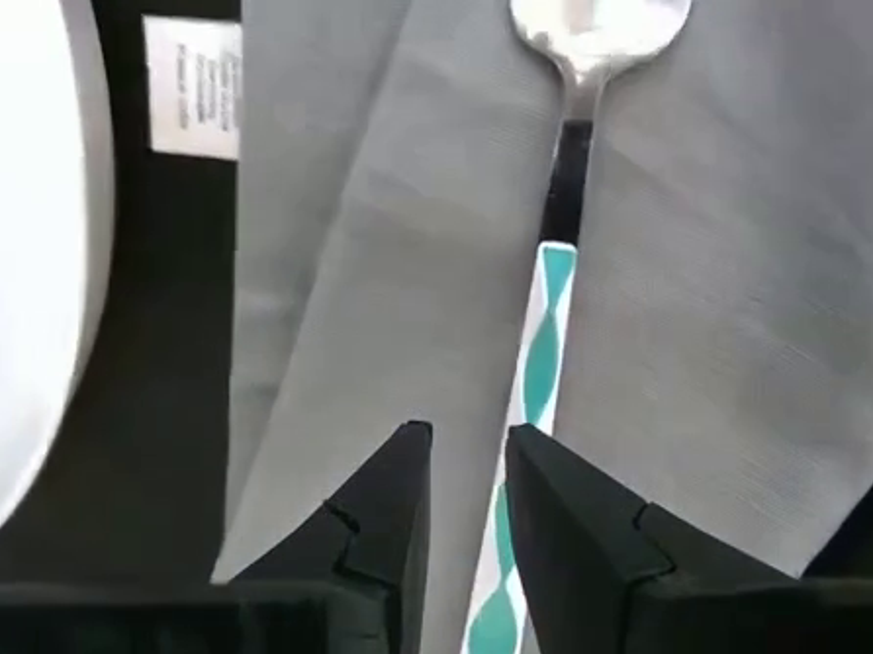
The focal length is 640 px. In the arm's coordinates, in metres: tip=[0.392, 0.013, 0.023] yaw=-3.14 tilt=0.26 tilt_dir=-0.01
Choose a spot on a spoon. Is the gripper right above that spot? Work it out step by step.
Spoon: at (594, 36)
Where the gripper would land: (502, 407)
Error right in the image ≈ 0.012 m
Error up in the image ≈ 0.068 m
Image right, in the arm's axes = (cos(yaw), sin(yaw)) = (cos(-3.14), sin(-3.14)) = (-1.000, -0.002)
Image up, in the arm's axes = (-sin(yaw), cos(yaw)) = (0.002, -1.000)
Move = error right × image right + error up × image up = 0.012 × (-1.000, -0.002) + 0.068 × (0.002, -1.000) = (-0.012, -0.068) m
New position = tip + move = (0.392, 0.013) + (-0.012, -0.068) = (0.380, -0.055) m
Length of the move = √((-0.012)² + (-0.068)²) = 0.069 m
Lined up (within 0.02 m)? 0.069 ≥ 0.02, so no
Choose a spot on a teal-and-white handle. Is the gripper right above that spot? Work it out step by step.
Teal-and-white handle: at (529, 402)
Where the gripper would land: (502, 407)
Error right in the image ≈ 0.005 m
Error up in the image ≈ 0.002 m
Image right, in the arm's axes = (cos(yaw), sin(yaw)) = (cos(-3.14), sin(-3.14)) = (-1.000, -0.002)
Image up, in the arm's axes = (-sin(yaw), cos(yaw)) = (0.002, -1.000)
Move = error right × image right + error up × image up = 0.005 × (-1.000, -0.002) + 0.002 × (0.002, -1.000) = (-0.005, -0.002) m
New position = tip + move = (0.392, 0.013) + (-0.005, -0.002) = (0.387, 0.011) m
Length of the move = √((-0.005)² + (-0.002)²) = 0.005 m
Lined up (within 0.02 m)? 0.005 < 0.02, so yes
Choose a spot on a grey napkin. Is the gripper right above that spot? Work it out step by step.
Grey napkin: at (821, 179)
Where the gripper would land: (502, 407)
Error right in the image ≈ 0.050 m
Error up in the image ≈ 0.046 m
Image right, in the arm's axes = (cos(yaw), sin(yaw)) = (cos(-3.14), sin(-3.14)) = (-1.000, -0.002)
Image up, in the arm's axes = (-sin(yaw), cos(yaw)) = (0.002, -1.000)
Move = error right × image right + error up × image up = 0.050 × (-1.000, -0.002) + 0.046 × (0.002, -1.000) = (-0.050, -0.046) m
New position = tip + move = (0.392, 0.013) + (-0.050, -0.046) = (0.342, -0.033) m
Length of the move = √((-0.050)² + (-0.046)²) = 0.068 m
Lined up (within 0.02 m)? 0.068 ≥ 0.02, so no
